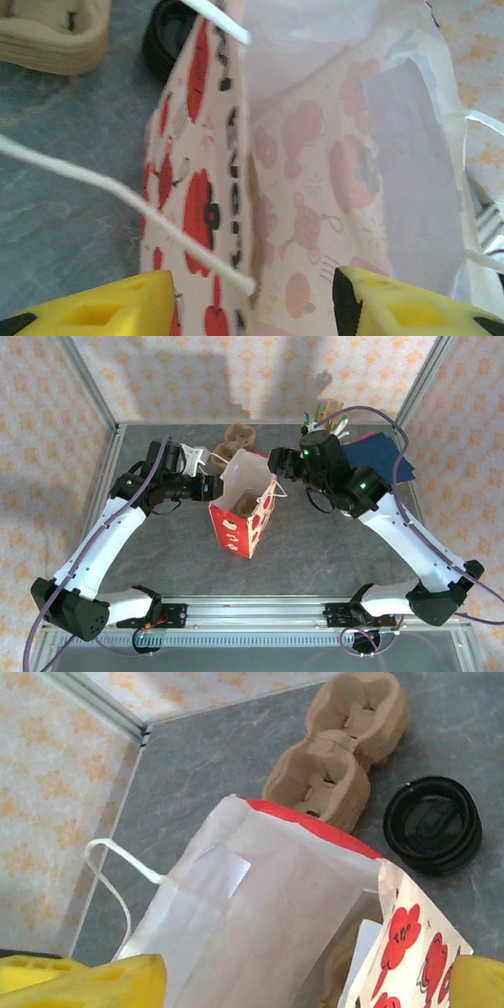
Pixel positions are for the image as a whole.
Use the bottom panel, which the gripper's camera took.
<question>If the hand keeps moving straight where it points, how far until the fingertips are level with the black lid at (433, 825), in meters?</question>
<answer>0.294</answer>
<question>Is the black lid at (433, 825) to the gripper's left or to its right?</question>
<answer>right</answer>
